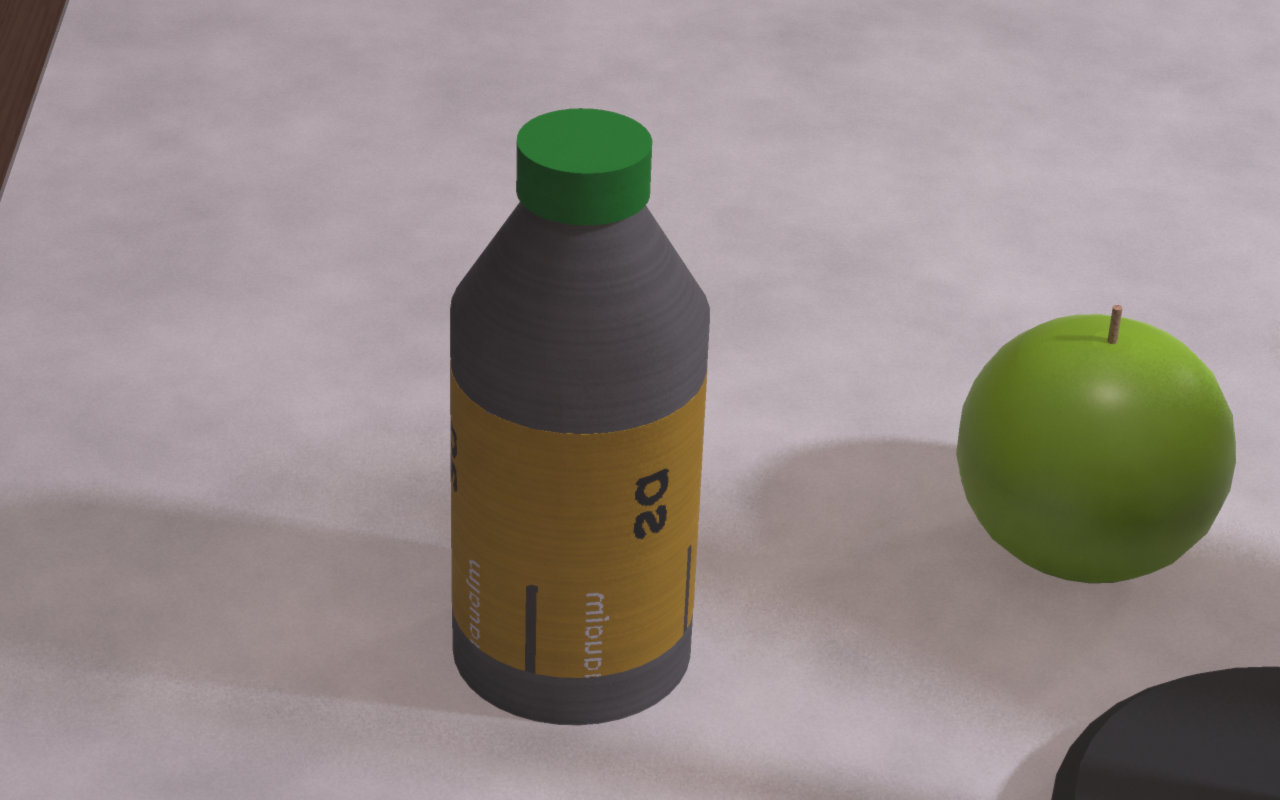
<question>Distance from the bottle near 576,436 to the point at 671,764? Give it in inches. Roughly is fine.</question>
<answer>about 4 inches</answer>
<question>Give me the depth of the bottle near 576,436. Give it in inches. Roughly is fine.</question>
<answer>about 23 inches</answer>
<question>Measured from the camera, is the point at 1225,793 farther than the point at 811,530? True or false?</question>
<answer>false</answer>
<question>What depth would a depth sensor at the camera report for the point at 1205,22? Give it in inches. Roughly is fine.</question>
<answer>about 38 inches</answer>
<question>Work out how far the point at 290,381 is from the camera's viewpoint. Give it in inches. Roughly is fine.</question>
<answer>about 30 inches</answer>
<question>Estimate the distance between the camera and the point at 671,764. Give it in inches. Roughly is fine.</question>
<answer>about 25 inches</answer>
